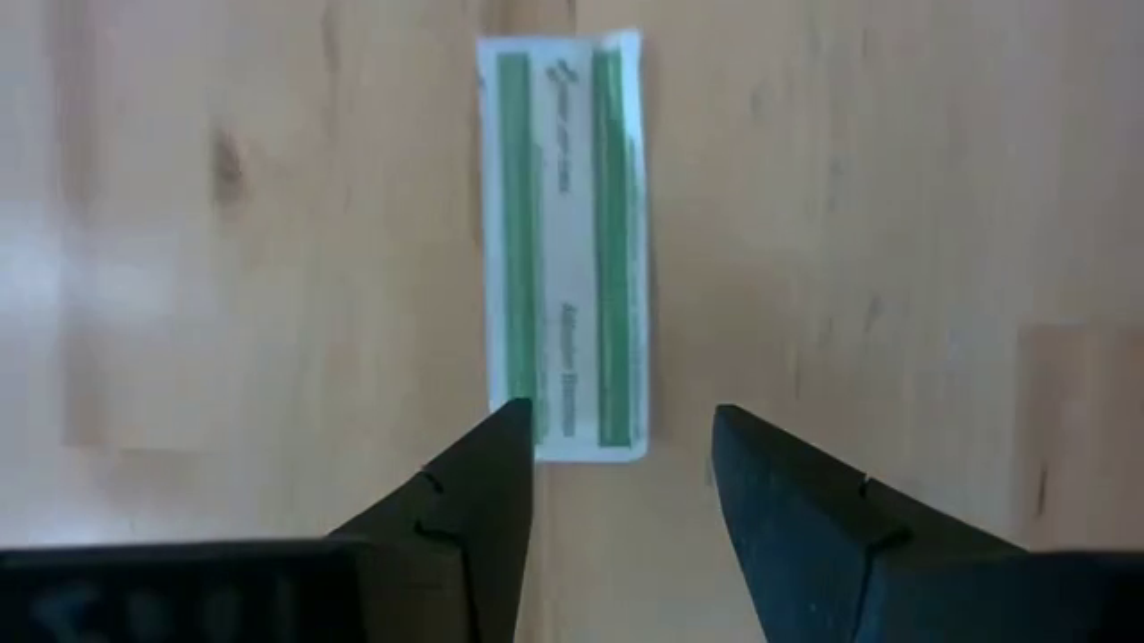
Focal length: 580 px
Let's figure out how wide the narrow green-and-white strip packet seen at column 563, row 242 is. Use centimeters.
~3.6 centimeters
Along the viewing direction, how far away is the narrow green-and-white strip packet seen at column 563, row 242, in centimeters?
~12.6 centimeters
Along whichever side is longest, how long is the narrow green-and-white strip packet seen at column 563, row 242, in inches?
~3.6 inches
